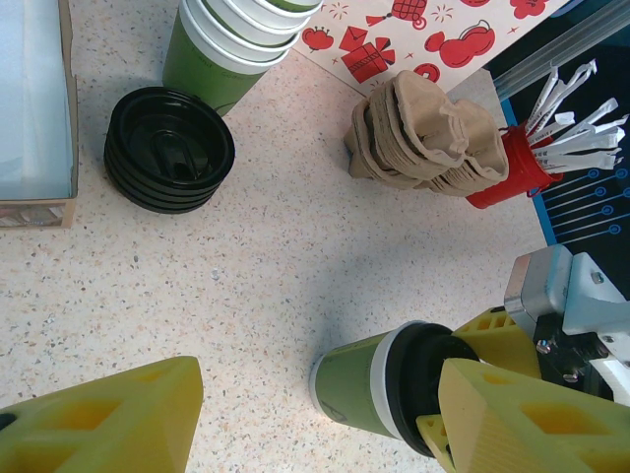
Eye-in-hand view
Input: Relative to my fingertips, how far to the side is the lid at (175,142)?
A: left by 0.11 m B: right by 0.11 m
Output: A
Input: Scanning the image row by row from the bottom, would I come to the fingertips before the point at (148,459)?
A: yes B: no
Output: B
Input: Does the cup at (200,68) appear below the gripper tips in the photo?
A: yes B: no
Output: B
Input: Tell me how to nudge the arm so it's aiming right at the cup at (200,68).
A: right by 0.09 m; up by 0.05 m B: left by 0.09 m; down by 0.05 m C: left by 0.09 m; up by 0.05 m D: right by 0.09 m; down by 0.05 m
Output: C
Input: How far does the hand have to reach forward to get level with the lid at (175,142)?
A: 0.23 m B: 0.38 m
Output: A
